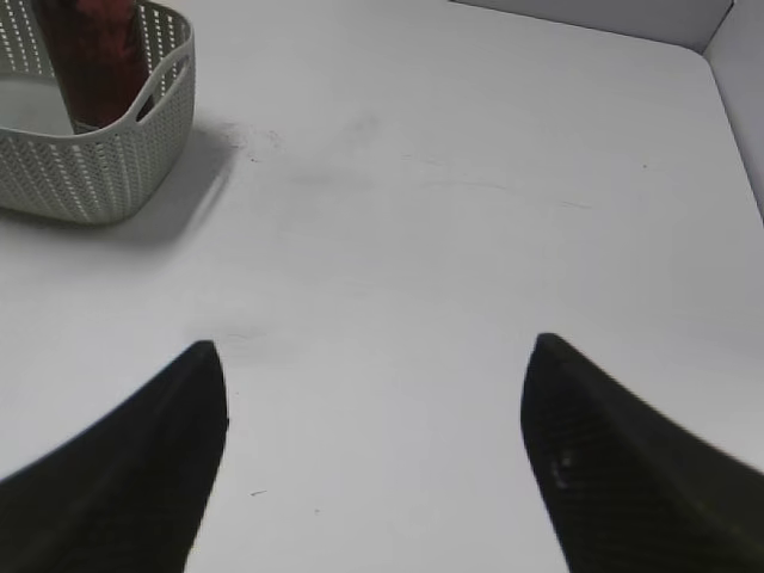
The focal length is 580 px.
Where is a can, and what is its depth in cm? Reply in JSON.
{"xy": [88, 54], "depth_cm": 35.0}
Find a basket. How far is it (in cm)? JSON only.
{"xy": [102, 162], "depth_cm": 33.5}
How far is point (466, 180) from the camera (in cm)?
46.3
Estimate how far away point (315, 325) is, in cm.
36.6
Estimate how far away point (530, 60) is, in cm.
58.0
